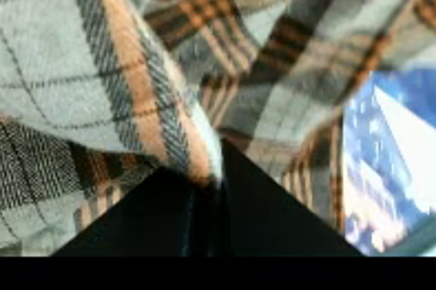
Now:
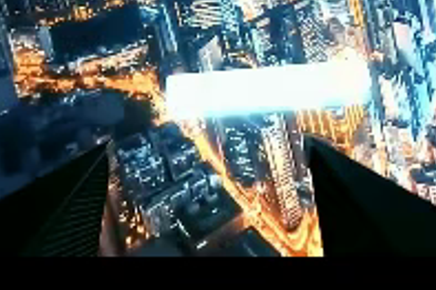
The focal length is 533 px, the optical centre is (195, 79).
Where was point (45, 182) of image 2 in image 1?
on the gripper
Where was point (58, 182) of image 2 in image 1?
on the gripper
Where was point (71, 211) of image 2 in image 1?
on the gripper
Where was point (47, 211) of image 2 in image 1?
on the gripper
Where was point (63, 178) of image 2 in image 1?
on the gripper
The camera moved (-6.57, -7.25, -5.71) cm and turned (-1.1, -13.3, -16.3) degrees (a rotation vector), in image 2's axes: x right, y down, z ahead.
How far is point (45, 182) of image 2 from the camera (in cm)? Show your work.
In image 1: it moves with the camera, so can't triangulate
Estimated depth ≈ 11.7 cm
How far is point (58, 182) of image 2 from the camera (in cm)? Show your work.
In image 1: it moves with the camera, so can't triangulate
Estimated depth ≈ 11.8 cm
